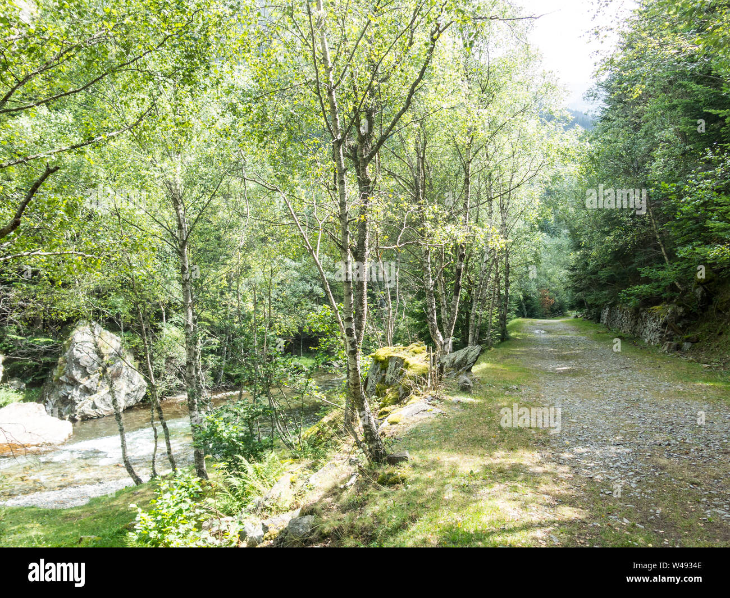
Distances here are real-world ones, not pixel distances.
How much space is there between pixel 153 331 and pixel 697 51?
2385 centimetres

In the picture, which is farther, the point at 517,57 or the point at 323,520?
the point at 517,57

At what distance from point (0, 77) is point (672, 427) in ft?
45.5

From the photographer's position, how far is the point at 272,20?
291 inches

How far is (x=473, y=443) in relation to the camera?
779 centimetres

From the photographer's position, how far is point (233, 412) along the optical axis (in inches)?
365

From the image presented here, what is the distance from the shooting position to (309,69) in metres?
8.40

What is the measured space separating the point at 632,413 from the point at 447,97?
9.97 m

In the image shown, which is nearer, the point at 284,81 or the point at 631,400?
the point at 284,81

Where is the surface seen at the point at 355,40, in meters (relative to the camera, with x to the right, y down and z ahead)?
(-0.20, -5.64, 7.46)

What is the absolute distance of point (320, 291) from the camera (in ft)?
85.0

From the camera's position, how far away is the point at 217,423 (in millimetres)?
8570

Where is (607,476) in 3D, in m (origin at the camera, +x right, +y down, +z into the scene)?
(4.25, 3.10, 5.98)

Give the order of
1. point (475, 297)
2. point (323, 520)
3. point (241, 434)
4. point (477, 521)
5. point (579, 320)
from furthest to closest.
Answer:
1. point (579, 320)
2. point (475, 297)
3. point (241, 434)
4. point (323, 520)
5. point (477, 521)

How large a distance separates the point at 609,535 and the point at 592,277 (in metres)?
24.3

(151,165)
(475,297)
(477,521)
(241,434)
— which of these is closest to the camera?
(477,521)

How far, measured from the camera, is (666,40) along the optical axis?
9.79 m

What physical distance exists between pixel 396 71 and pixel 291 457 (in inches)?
394

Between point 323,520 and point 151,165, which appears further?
point 151,165

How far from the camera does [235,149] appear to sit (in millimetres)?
10117

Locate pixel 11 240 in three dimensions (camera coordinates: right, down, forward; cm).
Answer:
(-536, -89, 519)

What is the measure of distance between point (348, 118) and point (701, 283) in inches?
670

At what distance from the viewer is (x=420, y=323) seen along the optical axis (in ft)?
64.5
